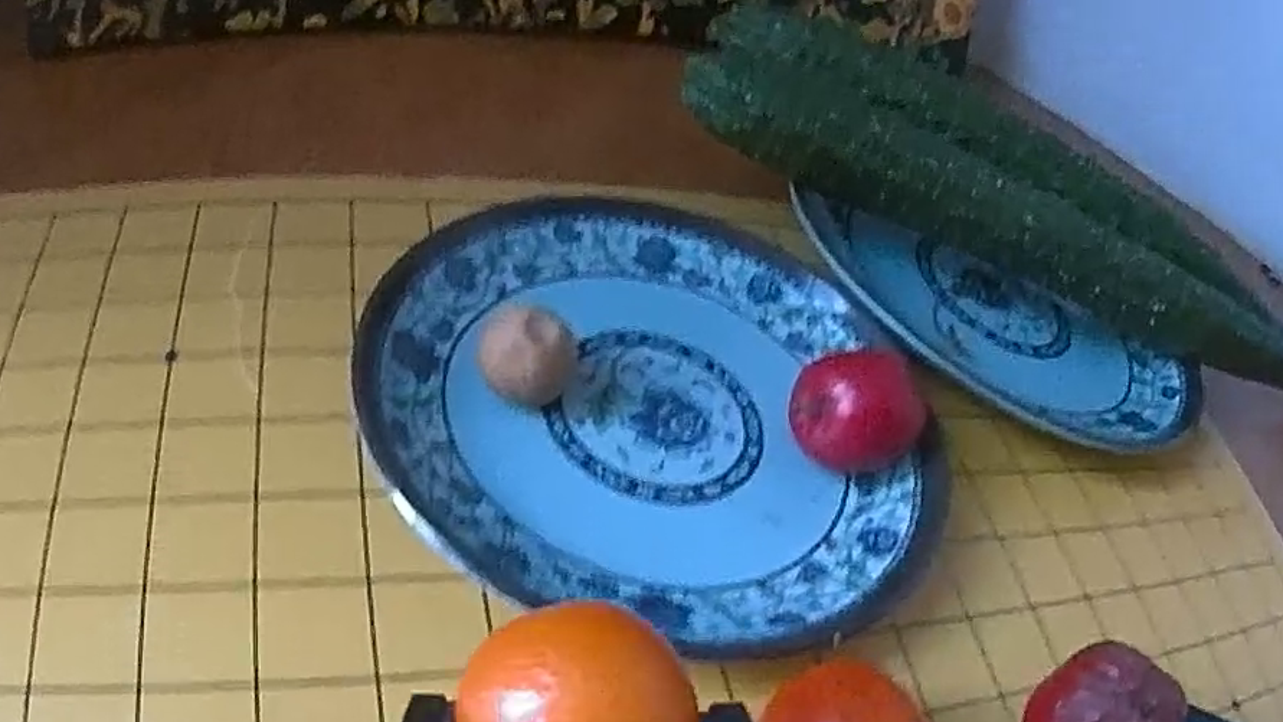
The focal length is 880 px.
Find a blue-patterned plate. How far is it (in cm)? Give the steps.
Location: (665, 492)
Edge pixels: (357, 330), (941, 513)
Size in the image = √((941 - 357)² + (513 - 330)²) = 612 px
Real size ≈ 14.4 cm
Distance from the camera = focal length · real size / size in the image = 880 · 14.4 / 612 = 20.7 cm
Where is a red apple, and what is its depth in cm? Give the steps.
Location: (858, 414)
Edge pixels: (831, 354), (880, 467)
Size in the image = √((880 - 831)² + (467 - 354)²) = 123 px
Real size ≈ 2.9 cm
Distance from the camera = focal length · real size / size in the image = 880 · 2.9 / 123 = 20.7 cm
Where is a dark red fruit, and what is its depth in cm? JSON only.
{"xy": [1106, 712], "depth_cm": 12.3}
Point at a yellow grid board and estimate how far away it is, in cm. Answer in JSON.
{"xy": [114, 603], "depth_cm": 15.8}
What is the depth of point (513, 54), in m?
0.343
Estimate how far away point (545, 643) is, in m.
0.109
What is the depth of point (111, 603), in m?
0.158
